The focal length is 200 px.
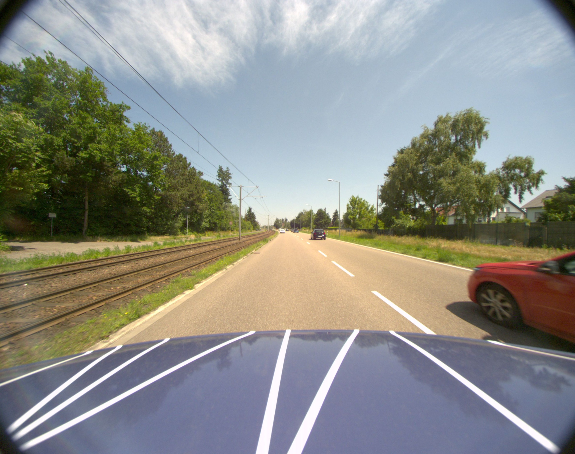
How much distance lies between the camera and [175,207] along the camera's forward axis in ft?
102

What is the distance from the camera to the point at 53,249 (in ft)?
51.1

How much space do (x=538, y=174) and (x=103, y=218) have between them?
50.9m

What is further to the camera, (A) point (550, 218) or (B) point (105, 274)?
(A) point (550, 218)

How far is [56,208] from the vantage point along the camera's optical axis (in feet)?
70.1

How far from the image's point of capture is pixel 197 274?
24.0 feet

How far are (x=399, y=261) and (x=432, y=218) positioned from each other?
815 inches

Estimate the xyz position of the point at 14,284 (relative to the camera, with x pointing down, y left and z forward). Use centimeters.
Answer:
(170, 854, 628)

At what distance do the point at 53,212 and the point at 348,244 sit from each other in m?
29.7

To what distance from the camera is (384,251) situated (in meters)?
14.0

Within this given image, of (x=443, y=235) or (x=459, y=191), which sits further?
(x=443, y=235)

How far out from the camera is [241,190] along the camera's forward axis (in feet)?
88.0

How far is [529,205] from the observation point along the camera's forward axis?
41128 millimetres

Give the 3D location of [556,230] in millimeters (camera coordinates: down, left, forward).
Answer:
(110, -18033, 13596)

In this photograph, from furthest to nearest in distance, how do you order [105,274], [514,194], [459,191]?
[514,194] → [459,191] → [105,274]

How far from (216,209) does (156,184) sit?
2340cm

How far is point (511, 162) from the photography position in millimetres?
20612

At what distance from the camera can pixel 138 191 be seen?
22300mm

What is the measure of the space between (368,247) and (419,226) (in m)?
17.1

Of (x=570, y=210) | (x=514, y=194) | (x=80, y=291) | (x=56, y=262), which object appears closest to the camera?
(x=80, y=291)

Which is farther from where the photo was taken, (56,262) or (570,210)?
(570,210)

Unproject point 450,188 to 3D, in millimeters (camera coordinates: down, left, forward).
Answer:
(-3959, -15584, 19413)

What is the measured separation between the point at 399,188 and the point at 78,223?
37247 millimetres
